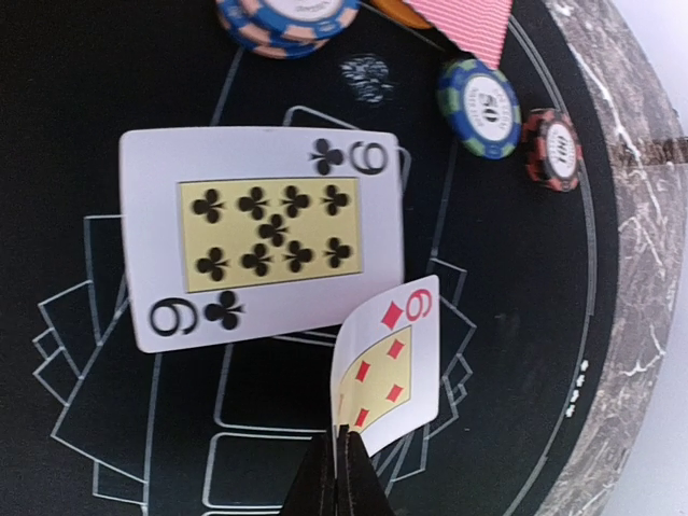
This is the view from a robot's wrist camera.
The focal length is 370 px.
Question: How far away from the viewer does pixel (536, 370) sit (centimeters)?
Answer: 17.7 cm from the camera.

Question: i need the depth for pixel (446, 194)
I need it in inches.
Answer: It's roughly 5.3 in from the lens.

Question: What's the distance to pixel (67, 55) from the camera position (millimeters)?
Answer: About 74 mm.

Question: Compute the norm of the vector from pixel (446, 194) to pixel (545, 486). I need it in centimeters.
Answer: Best guess: 23.3 cm.

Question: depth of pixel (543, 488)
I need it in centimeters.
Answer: Depth: 20.7 cm.

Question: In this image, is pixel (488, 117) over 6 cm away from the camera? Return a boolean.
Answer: true

